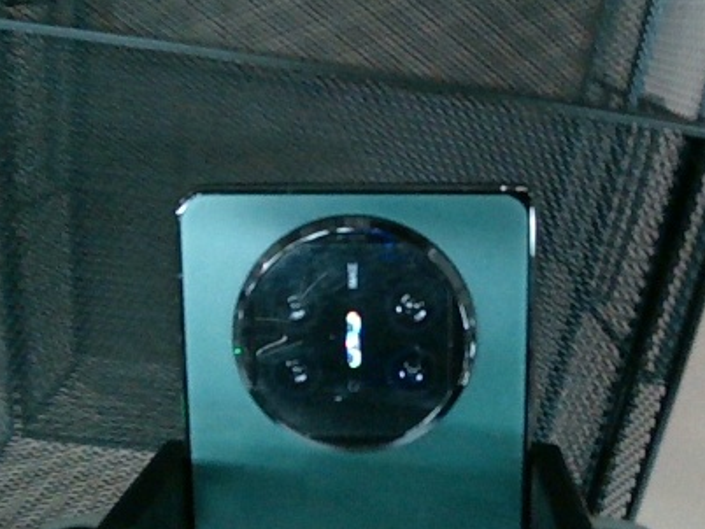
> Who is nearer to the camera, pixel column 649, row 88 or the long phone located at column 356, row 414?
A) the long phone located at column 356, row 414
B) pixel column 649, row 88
A)
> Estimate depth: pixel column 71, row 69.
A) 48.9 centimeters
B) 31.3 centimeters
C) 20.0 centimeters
B)
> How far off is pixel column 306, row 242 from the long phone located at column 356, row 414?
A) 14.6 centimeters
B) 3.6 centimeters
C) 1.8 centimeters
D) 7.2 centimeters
B)
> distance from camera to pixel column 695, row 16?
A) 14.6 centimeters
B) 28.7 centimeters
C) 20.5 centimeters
C)
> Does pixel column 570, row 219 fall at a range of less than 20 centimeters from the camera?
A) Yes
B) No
B)
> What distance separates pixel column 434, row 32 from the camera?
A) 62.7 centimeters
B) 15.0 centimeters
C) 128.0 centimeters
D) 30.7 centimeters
D)
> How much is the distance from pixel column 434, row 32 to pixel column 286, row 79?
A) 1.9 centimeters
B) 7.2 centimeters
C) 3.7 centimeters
B)
